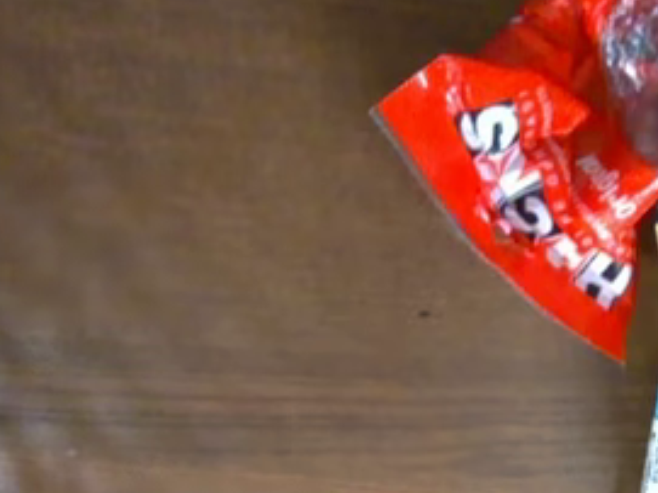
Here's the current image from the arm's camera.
I'd like the distance from the camera to the red snack packet at (632, 78). [centimeters] Tell me briefly.
24 centimeters.
Depth reading at the point at (263, 23) in centimeters? Tell me briefly.
Maybe 29 centimeters.
The point at (205, 477) is how far from the camera in centimeters? Tell me briefly.
Somewhere near 32 centimeters.
camera to the point at (608, 392) distance pls
[centimeters] Tell me briefly.
Around 29 centimeters.
The point at (542, 122) or the point at (316, 477), farther from camera? Answer in a sentence.
The point at (316, 477) is more distant.
Quick one: depth of the point at (149, 477) in centimeters? Answer in a sentence.
It's about 32 centimeters away.
Camera distance of the point at (6, 151) in centimeters? Tell me briefly.
Approximately 31 centimeters.
